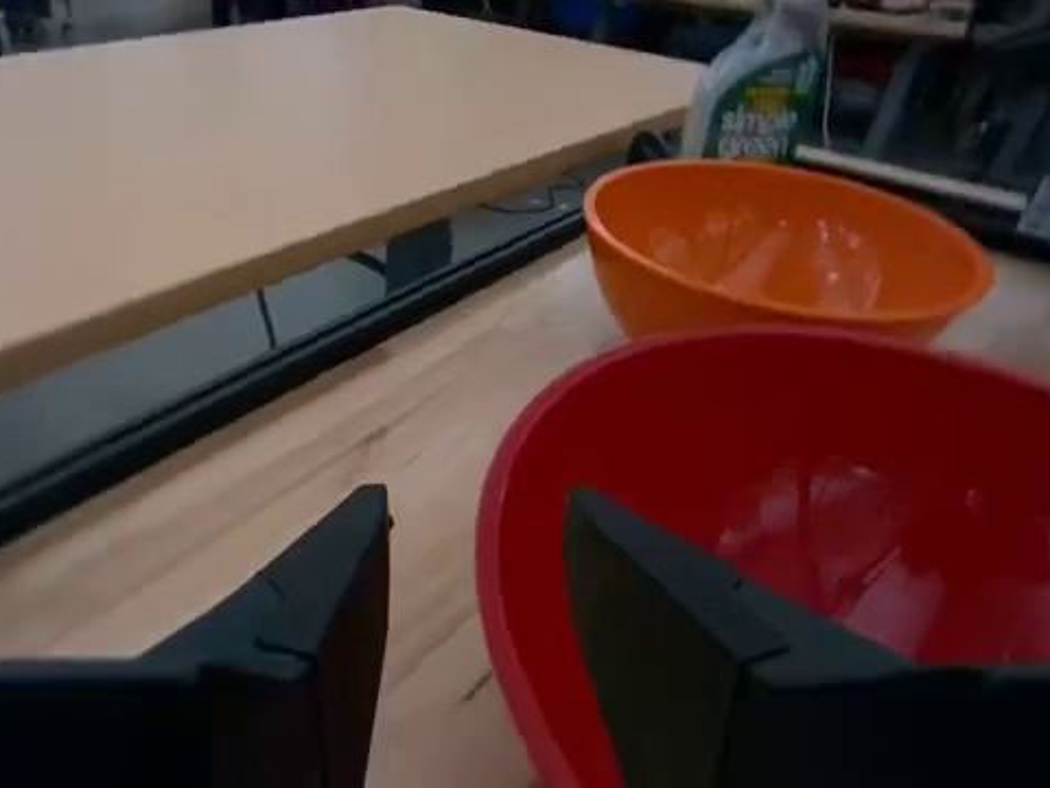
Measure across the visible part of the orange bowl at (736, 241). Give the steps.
Actual size ≈ 21.0 cm
Opposite edges: (590, 246), (986, 255)
Size in the image = √((986 − 590)² + (255 − 246)²) = 396 px
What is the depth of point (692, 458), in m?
0.282
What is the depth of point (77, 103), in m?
0.759
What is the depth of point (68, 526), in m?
0.336
